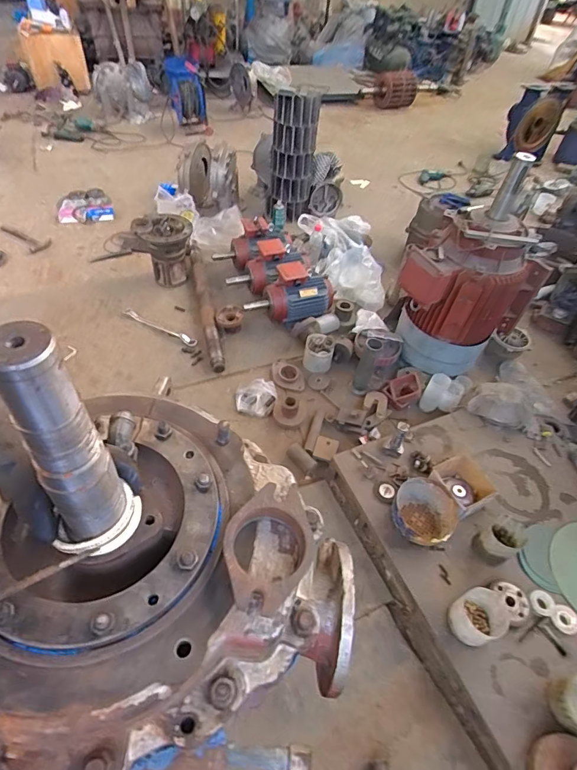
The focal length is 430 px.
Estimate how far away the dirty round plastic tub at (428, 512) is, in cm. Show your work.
Edges: (424, 477), (424, 547)
Physical size ≈ 19.8 cm
Apparent size = 547 − 477 = 70 px
Depth = focal length × physical size / apparent size = 430 × 19.8 / 70 = 121.6 cm
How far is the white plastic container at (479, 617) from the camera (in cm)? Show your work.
Edges: (447, 617), (511, 617)
Physical size ≈ 15.7 cm
Apparent size = 511 − 447 = 64 px
Depth = focal length × physical size / apparent size = 430 × 15.7 / 64 = 105.5 cm
